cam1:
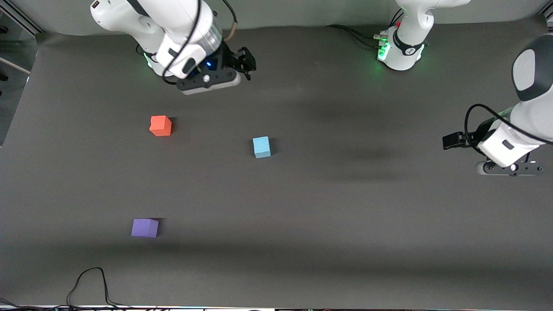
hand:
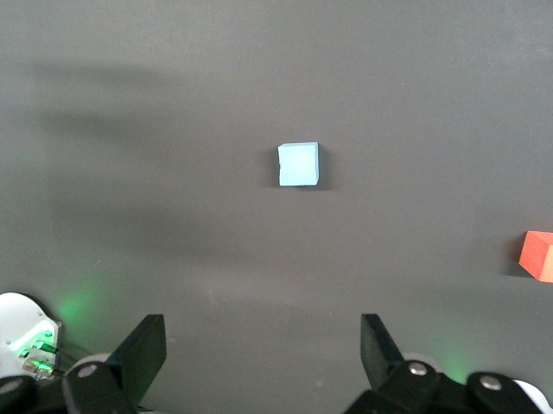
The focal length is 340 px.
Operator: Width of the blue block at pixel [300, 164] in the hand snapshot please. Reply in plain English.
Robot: About 6.5 cm.
